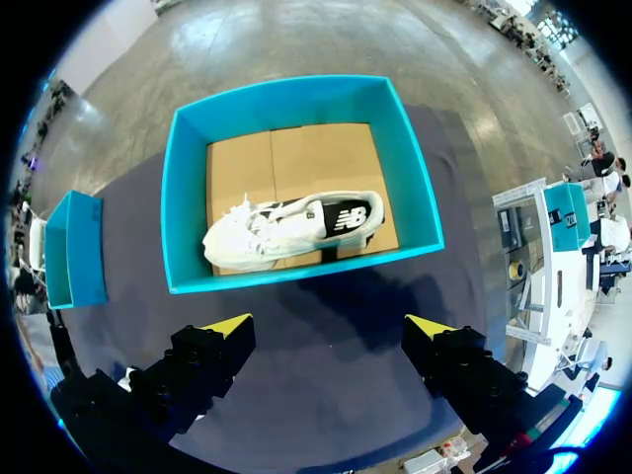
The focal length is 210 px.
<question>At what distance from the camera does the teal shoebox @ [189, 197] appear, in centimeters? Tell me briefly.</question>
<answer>The range from the camera to the teal shoebox @ [189, 197] is 28.5 centimeters.</answer>
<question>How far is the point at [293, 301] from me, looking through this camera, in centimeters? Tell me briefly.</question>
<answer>The point at [293, 301] has a depth from the camera of 35.7 centimeters.</answer>
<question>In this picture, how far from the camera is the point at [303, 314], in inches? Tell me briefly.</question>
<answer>The distance between the lens and the point at [303, 314] is 14.0 inches.</answer>
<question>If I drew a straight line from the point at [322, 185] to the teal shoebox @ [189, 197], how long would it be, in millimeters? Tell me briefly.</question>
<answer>The teal shoebox @ [189, 197] lies at a distance from the point at [322, 185] of about 242 millimeters.</answer>
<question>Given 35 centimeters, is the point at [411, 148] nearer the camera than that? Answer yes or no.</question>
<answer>Yes.</answer>
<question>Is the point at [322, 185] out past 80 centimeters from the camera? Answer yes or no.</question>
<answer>No.</answer>
